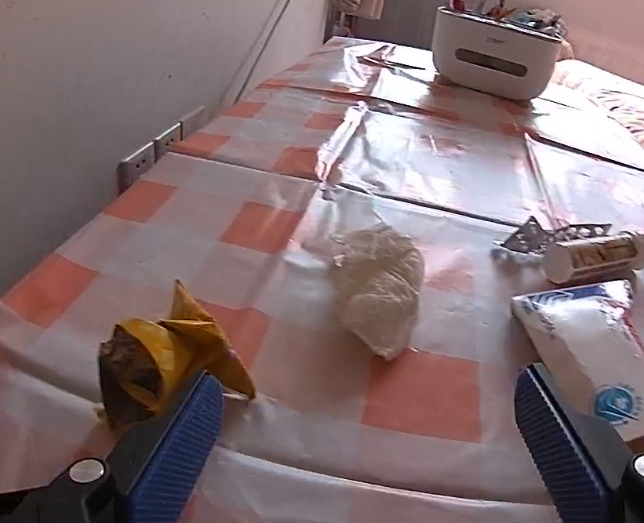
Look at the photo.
Q1. Tell me if the spot at pixel (216, 220) is beyond 10 centimeters from the camera. Write 1 for yes and 0 for no.
A1. 1

Q2. does the spot at pixel (321, 455) exceed 10 centimeters in distance from the camera
Write 1 for yes and 0 for no.
A2. 1

Q3. The spot at pixel (392, 320) is further than the spot at pixel (243, 419) by how much? Answer in centimeters.
A3. 3.6 centimeters

Q4. Depth to the spot at pixel (221, 268), please. Answer in centimeters.
A4. 28.8 centimeters

Q5. Depth to the spot at pixel (140, 462), please. Answer in centimeters.
A5. 8.0 centimeters

